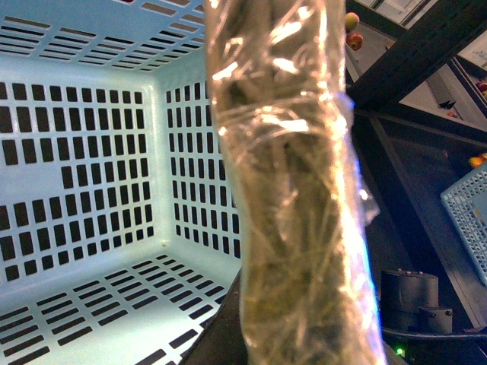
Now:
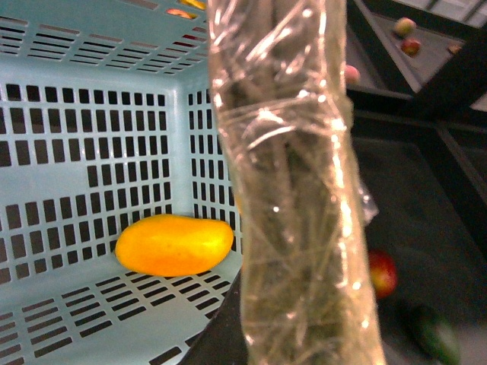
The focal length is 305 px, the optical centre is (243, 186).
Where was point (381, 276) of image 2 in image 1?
hidden
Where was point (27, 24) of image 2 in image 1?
out of view
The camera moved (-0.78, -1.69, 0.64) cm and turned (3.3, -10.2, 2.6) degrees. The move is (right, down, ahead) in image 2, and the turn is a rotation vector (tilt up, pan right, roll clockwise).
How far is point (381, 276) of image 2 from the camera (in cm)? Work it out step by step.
Same point in image 1: hidden, so can't triangulate
Depth ≈ 55.6 cm
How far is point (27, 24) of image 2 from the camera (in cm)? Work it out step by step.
Same point in image 1: out of view, so can't triangulate
Depth ≈ 19.6 cm
